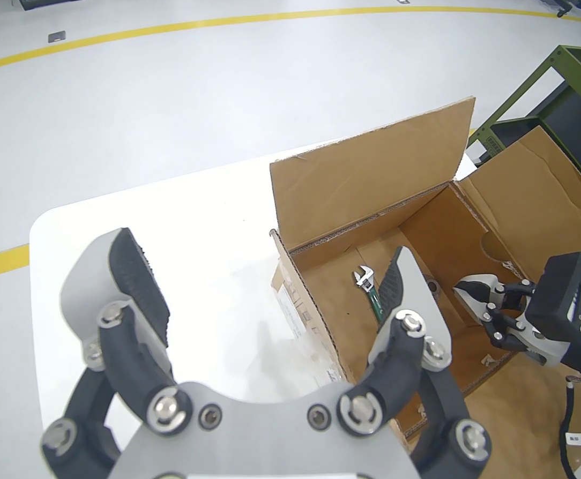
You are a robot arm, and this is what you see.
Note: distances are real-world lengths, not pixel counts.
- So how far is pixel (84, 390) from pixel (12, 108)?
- 2.030 m.
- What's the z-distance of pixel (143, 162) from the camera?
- 1.200 m.
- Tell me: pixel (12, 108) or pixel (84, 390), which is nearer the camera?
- Pixel (84, 390).
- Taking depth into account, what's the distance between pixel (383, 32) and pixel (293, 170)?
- 2.537 m.
